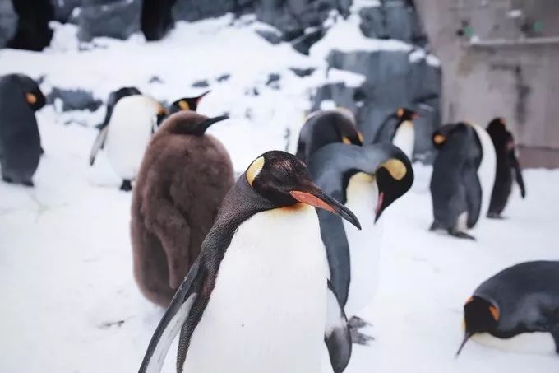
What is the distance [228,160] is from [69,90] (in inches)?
87.8

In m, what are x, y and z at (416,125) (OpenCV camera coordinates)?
(1.22, -0.54, 4.01)

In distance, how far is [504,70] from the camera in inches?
135

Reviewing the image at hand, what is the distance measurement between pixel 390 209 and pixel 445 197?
327mm

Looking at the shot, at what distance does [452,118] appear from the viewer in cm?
388

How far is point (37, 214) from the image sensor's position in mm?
1492

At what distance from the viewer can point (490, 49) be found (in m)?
3.51

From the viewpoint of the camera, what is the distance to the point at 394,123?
3.19 metres

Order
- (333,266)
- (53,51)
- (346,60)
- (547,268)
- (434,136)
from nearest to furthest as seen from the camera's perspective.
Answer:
1. (333,266)
2. (547,268)
3. (434,136)
4. (53,51)
5. (346,60)

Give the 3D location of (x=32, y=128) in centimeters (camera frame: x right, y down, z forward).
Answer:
(-100, -24, 182)

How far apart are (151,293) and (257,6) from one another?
4.03 m

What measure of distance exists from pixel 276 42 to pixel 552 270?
11.7 feet

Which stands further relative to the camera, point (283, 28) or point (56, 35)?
point (283, 28)

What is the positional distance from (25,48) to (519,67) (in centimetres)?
329

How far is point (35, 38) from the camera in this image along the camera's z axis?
276cm

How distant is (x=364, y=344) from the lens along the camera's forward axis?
1097 mm

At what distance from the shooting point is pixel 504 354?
1.12m

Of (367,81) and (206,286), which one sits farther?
(367,81)

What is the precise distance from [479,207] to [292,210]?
5.88 feet

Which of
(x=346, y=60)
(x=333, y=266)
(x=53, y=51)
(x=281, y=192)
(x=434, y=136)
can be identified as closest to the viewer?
(x=281, y=192)

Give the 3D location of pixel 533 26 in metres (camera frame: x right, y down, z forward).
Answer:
(1.77, -1.11, 3.12)

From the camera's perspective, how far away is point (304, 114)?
2.71 m
